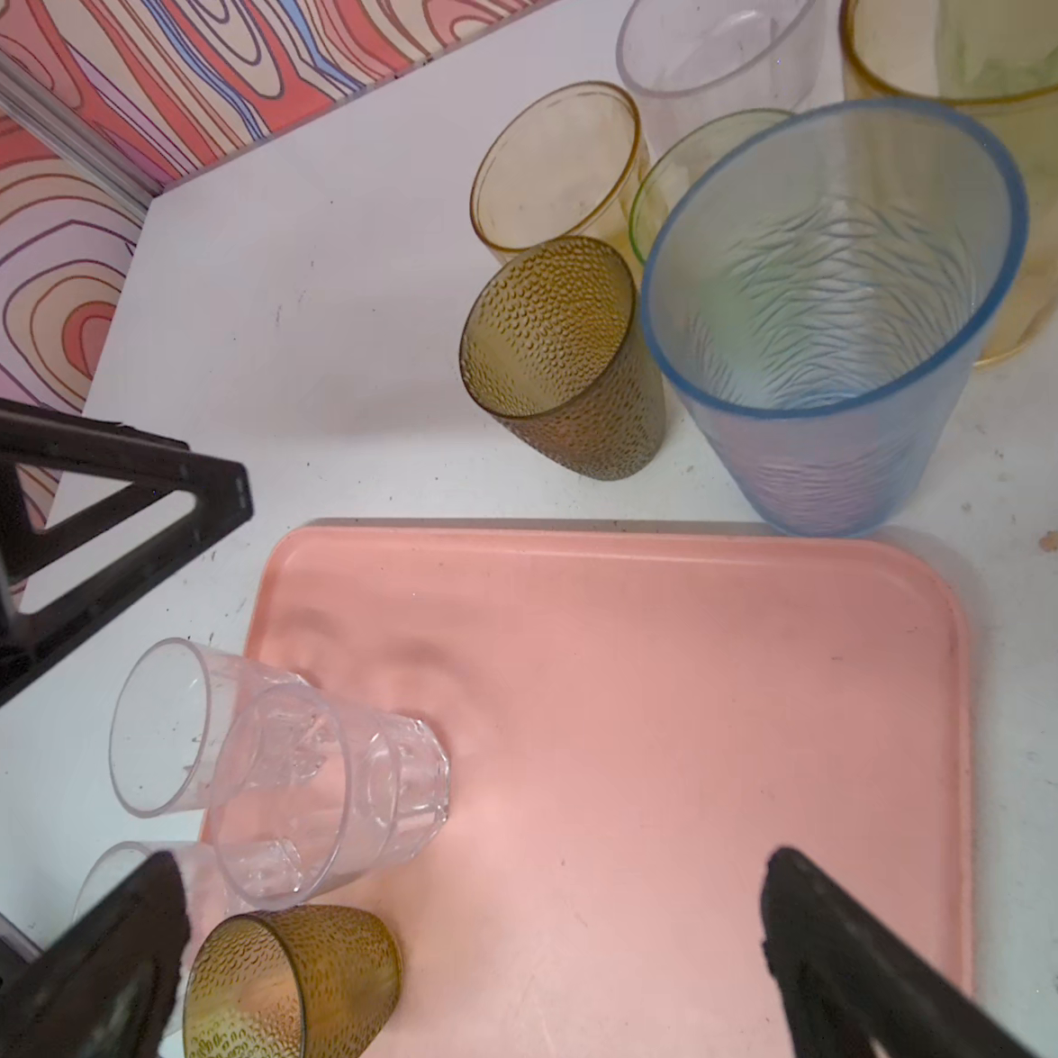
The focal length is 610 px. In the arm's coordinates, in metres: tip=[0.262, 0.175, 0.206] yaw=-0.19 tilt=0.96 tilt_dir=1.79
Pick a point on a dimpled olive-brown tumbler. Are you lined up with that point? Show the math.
Dimpled olive-brown tumbler: pixel (296, 977)
Spot straight below the gripper: (704, 837)
Gap right in the image ~ -0.151 m
Gap up in the image ~ -0.049 m
Image right, in the arm's axes = (cos(yaw), sin(yaw)) = (cos(-0.19), sin(-0.19)) = (0.982, -0.189)
Image up, in the arm's axes = (-sin(yaw), cos(yaw)) = (0.189, 0.982)
Move = gap right * image right + gap up * image up = -0.151 * (0.982, -0.189) + (-0.049) * (0.189, 0.982) = (-0.158, -0.020) m
Goal = tip + move = (0.262, 0.175) + (-0.158, -0.020) = (0.104, 0.155) m
Length of the move = sqrt((-0.158)**2 + (-0.020)**2) = 0.159 m
Lined up (within 0.02 m)? 0.159 >= 0.02, so no
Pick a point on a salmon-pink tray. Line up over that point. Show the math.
Salmon-pink tray: pixel (687, 703)
Spot straight below the gripper: (704, 837)
Gap right in the image ~ 0.001 m
Gap up in the image ~ 0.050 m
Image right, in the arm's axes = (cos(yaw), sin(yaw)) = (cos(-0.19), sin(-0.19)) = (0.982, -0.189)
Image up, in the arm's axes = (-sin(yaw), cos(yaw)) = (0.189, 0.982)
Move = gap right * image right + gap up * image up = 0.001 * (0.982, -0.189) + 0.050 * (0.189, 0.982) = (0.010, 0.049) m
Goal = tip + move = (0.262, 0.175) + (0.010, 0.049) = (0.272, 0.224) m
Length of the move = sqrt(0.010**2 + 0.049**2) = 0.050 m
Lined up to begin with (within 0.02 m)? 0.050 >= 0.02, so no
